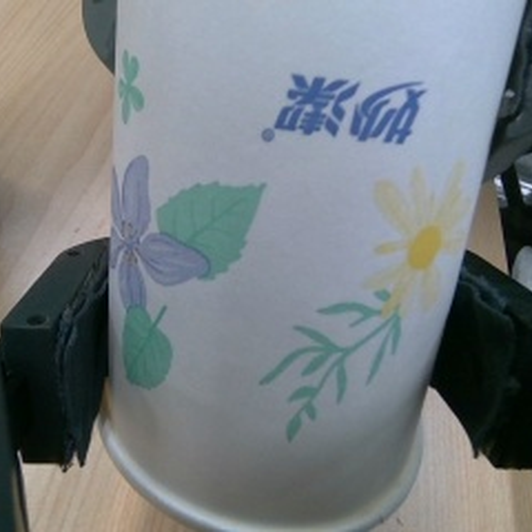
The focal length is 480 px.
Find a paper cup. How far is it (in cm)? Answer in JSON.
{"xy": [304, 109], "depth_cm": 5.5}
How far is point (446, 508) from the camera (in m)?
0.187
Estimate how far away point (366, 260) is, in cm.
6.2
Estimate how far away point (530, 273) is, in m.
0.270
